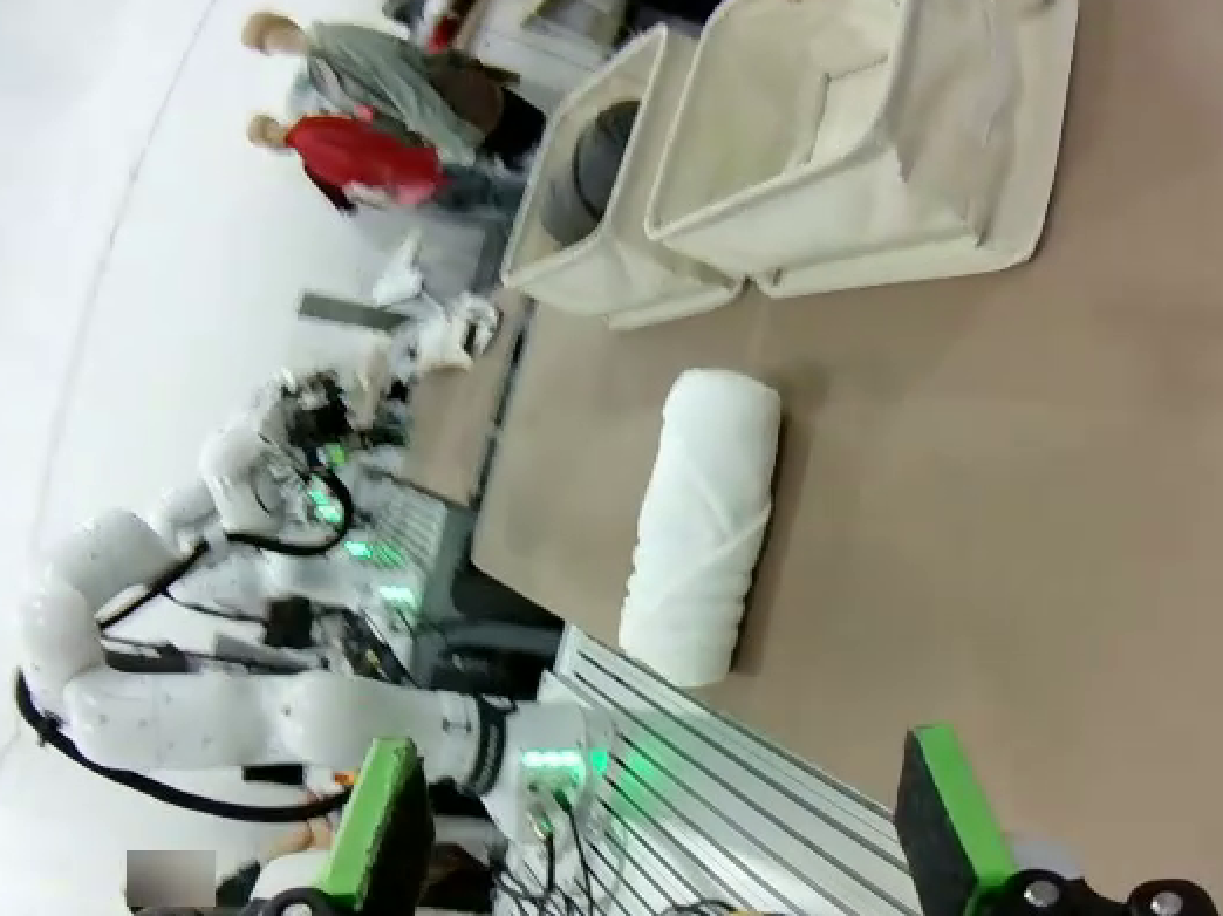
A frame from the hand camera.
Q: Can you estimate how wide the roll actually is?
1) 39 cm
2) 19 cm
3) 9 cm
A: 3
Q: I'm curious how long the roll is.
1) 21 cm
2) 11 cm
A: 1
